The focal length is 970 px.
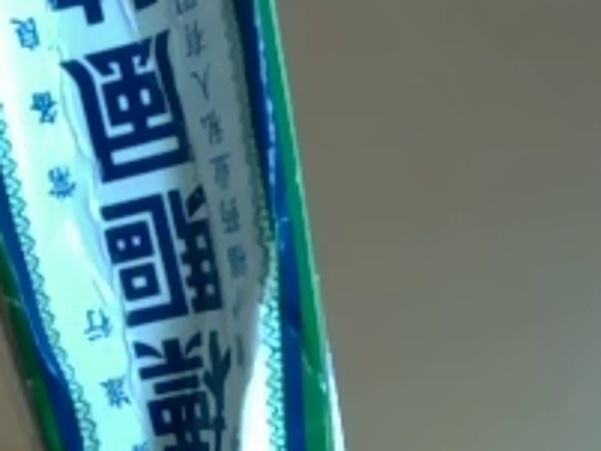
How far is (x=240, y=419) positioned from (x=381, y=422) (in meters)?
0.688

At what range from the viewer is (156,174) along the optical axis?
0.071 m

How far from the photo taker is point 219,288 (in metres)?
0.072

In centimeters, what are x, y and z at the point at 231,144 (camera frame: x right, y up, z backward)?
(-0.5, 0.6, -7.2)

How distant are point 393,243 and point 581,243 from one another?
130 mm

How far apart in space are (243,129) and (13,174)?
0.017 m

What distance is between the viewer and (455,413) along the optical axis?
0.747 m

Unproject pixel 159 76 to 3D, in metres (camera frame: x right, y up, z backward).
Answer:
(-0.010, 0.011, -0.071)

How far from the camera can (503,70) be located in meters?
0.616

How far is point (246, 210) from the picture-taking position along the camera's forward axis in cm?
7.2

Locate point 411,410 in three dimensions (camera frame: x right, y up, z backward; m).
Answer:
(0.082, -0.142, -0.741)

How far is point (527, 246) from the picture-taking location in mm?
681

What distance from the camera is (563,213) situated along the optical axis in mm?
671

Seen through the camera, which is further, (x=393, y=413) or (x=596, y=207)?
(x=393, y=413)

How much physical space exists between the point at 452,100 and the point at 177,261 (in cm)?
56.4

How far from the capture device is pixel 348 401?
0.730 meters

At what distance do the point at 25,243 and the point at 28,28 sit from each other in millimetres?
15

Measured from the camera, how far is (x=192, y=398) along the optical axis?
7.2cm

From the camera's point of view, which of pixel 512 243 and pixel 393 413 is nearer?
pixel 512 243
